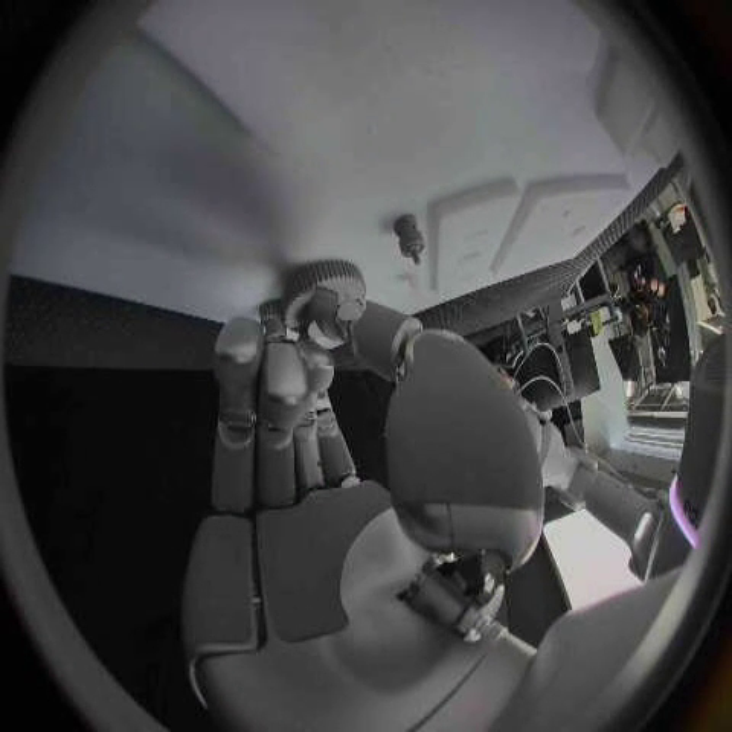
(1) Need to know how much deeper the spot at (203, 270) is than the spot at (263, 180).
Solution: 2.7cm.
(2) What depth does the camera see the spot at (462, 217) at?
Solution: The camera is 9.5cm from the spot at (462, 217).
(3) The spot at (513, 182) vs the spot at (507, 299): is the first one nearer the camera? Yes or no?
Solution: yes
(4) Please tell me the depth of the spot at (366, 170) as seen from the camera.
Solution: About 6.9cm from the camera.
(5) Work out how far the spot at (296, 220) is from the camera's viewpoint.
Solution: I'd estimate 8.4cm.
